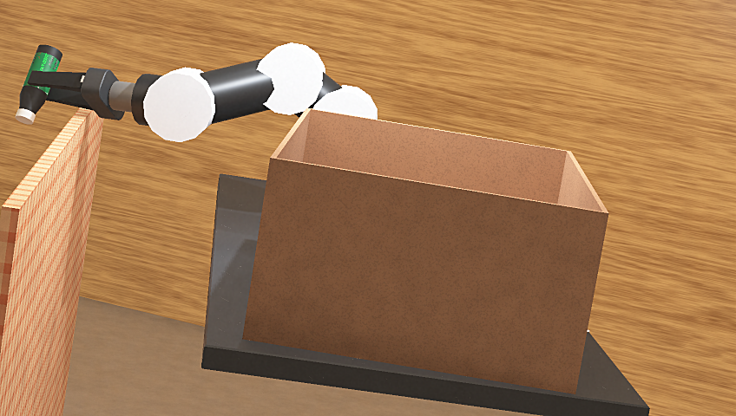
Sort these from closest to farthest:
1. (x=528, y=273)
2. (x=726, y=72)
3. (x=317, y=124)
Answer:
(x=528, y=273)
(x=317, y=124)
(x=726, y=72)

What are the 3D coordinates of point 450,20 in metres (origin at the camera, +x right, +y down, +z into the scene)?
(0.240, -0.550, 5.271)

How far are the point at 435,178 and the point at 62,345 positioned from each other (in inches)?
32.09

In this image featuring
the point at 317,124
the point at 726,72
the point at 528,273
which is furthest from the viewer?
the point at 726,72

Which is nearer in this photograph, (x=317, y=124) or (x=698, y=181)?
(x=317, y=124)

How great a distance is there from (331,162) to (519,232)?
64.5 cm

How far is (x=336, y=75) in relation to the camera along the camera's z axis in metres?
5.405

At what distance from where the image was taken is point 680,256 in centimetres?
511.1

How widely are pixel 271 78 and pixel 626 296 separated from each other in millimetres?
2520

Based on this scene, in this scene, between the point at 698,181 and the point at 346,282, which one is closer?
the point at 346,282

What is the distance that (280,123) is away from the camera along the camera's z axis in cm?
548.0

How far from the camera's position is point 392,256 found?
6.933 ft

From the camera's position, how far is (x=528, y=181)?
8.830 feet

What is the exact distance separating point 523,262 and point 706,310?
310.1 cm

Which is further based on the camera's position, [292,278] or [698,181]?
[698,181]

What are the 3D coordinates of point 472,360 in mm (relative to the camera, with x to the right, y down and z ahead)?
(124, 180, 2129)

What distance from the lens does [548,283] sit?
2111 millimetres

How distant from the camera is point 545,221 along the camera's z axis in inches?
82.69

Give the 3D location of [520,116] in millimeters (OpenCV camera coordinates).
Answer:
(442, -266, 5228)

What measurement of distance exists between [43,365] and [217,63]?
285.3 cm

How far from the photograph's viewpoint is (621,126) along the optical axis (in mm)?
5132

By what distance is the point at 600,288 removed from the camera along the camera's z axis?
5.198m

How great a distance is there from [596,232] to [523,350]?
0.164 metres
